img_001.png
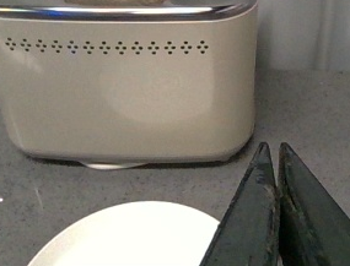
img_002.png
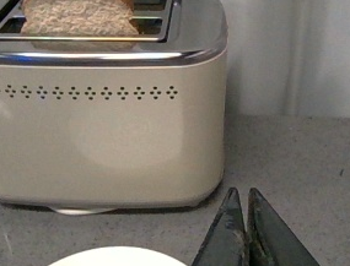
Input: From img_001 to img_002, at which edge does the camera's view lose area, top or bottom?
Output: Bottom.
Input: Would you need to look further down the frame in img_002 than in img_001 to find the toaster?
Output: Yes.
